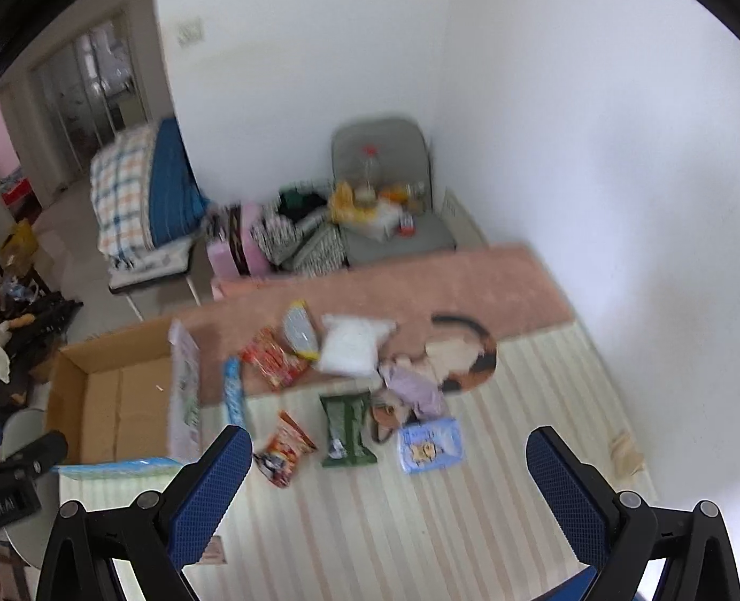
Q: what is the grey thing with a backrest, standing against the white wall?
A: it's a grey chair with some stuff piled on its seat.
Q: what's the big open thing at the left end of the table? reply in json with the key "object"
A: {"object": "cardboard box"}
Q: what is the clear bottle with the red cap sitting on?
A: the grey chair
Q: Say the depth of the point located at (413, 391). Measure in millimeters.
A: ~507mm
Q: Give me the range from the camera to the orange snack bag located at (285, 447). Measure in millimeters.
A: ~448mm
